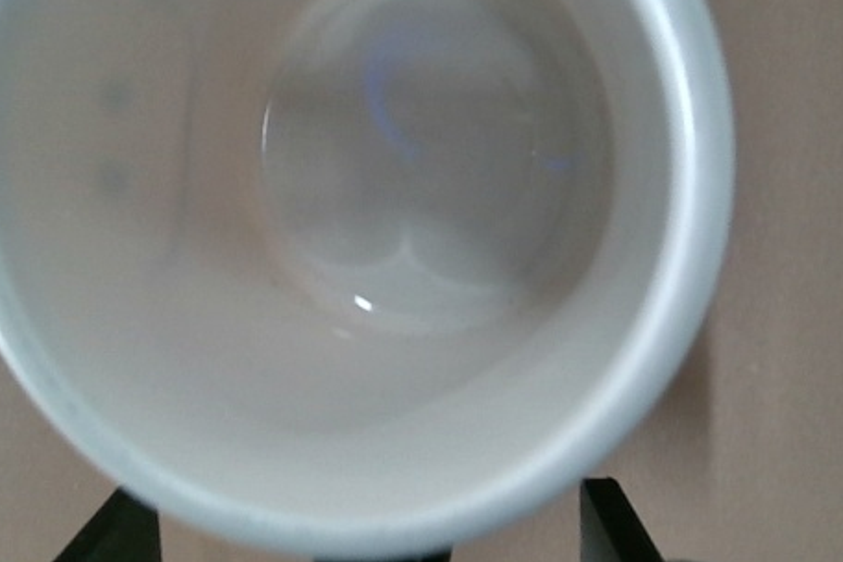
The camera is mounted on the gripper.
L/R offset from the gripper to the mug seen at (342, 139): left 0.7 cm
gripper line to the mug, vertical (wrist cam): up 8.0 cm
